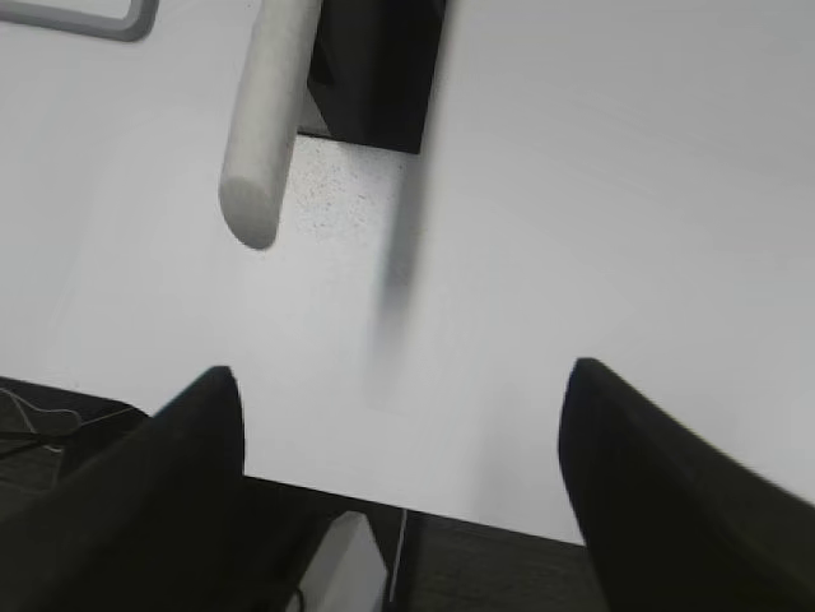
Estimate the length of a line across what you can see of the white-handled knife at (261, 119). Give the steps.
Real size ≈ 2.1 cm
Edge pixels: (233, 113), (298, 127)
Size in pixels = √((298 - 233)² + (127 - 113)²) = 66 px
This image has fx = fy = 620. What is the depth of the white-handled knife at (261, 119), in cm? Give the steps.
Depth = focal length · real size / size in pixels = 620 · 2.1 / 66 = 19.7 cm
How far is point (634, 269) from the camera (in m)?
0.330
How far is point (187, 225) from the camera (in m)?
0.346
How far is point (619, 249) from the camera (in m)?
0.332
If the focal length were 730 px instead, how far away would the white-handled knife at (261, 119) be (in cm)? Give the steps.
Depth = focal length · real size / size in pixels = 730 · 2.1 / 66 = 23.2 cm
